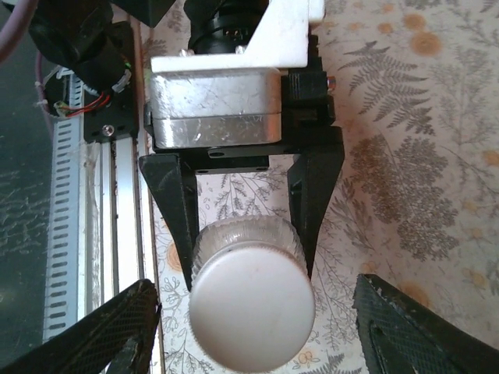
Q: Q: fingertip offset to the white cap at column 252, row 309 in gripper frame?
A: 0.2cm left, 0.0cm down and 0.7cm back, relative to the hand.
